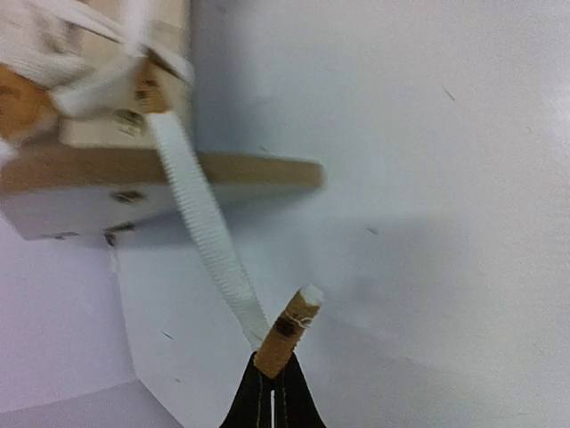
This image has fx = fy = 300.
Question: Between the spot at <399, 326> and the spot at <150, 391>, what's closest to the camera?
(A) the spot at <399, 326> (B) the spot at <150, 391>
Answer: A

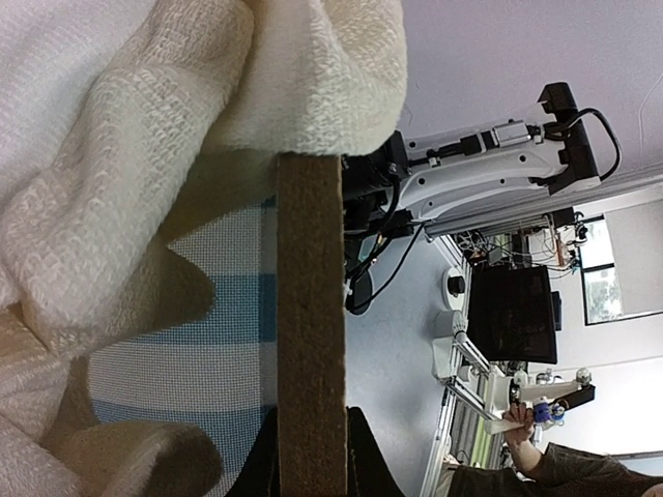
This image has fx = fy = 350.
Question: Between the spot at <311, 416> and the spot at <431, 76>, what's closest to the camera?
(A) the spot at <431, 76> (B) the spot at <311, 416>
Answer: B

